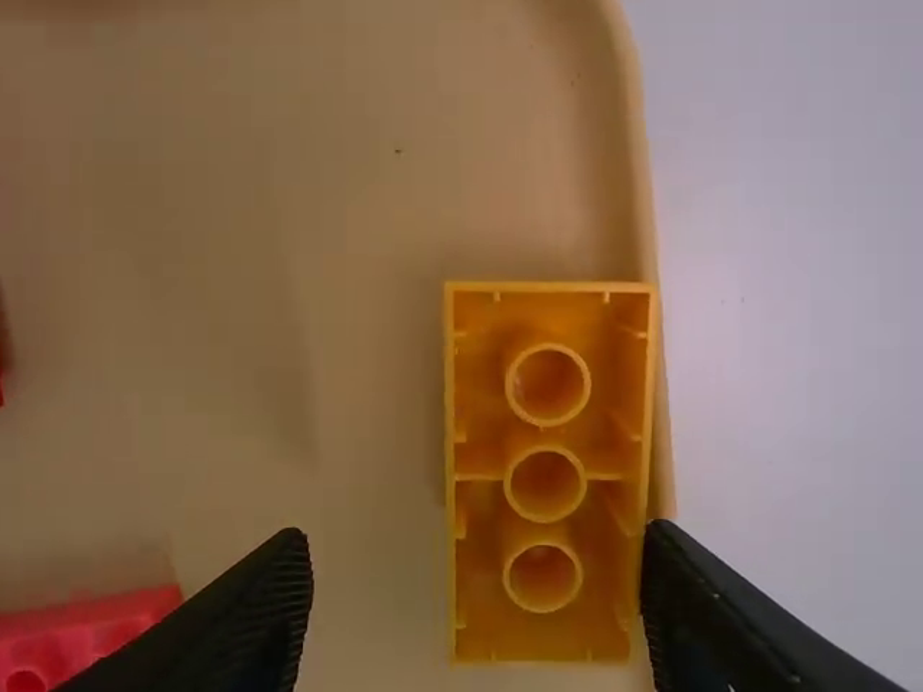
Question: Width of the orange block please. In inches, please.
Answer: About 1.3 inches across.

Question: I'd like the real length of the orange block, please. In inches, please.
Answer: Around 2.5 inches, longest side.

